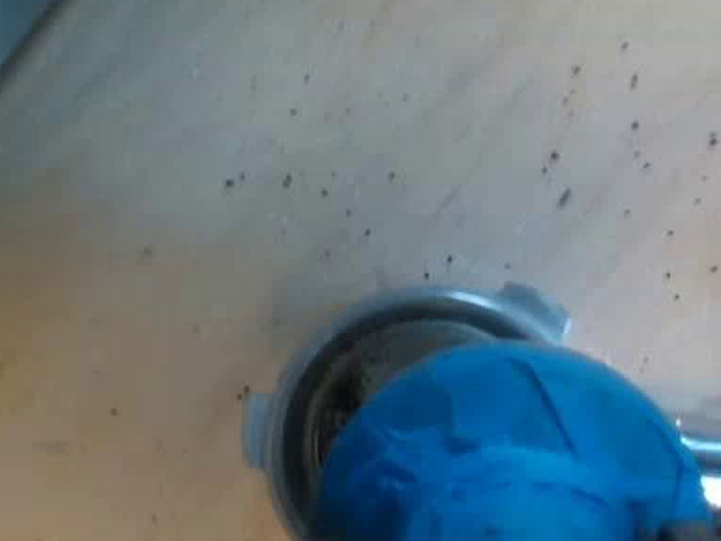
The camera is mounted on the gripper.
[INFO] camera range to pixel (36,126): 240 mm
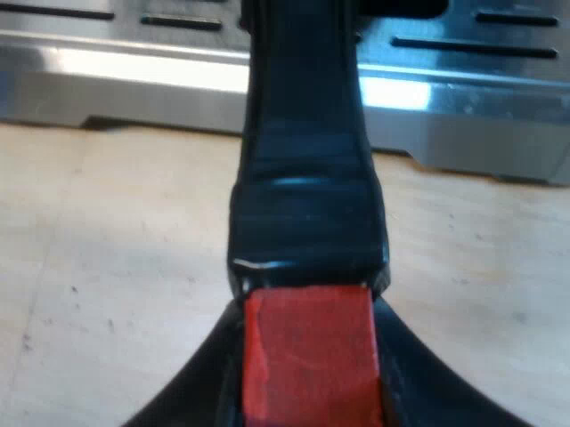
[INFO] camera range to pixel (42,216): 281 mm
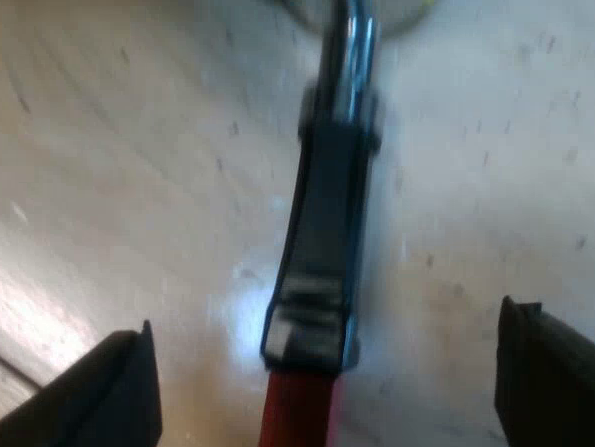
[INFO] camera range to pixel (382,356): 196 mm
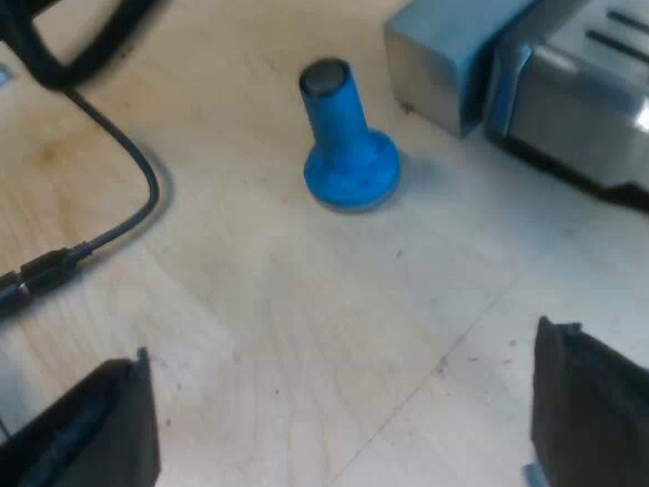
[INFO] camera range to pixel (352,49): 430 mm
